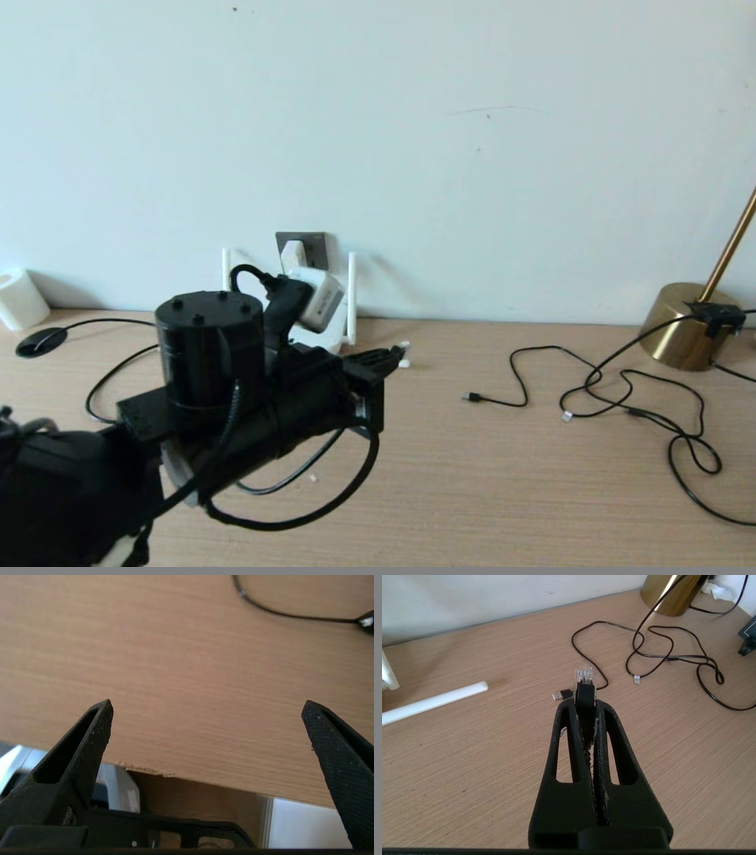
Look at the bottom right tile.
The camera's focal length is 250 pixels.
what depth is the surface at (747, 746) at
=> Approx. 41.7 centimeters.
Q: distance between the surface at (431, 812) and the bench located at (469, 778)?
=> Approx. 5.2 centimeters.
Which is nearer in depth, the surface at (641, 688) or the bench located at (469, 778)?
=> The bench located at (469, 778).
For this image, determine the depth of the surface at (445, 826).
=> Approx. 26.3 centimeters.
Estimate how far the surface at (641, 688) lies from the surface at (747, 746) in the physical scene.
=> Approx. 19.4 centimeters.
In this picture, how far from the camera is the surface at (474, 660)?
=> Approx. 38.5 centimeters.
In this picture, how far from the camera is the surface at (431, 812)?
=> Approx. 26.6 centimeters.
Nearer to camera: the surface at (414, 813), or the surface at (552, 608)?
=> The surface at (414, 813).
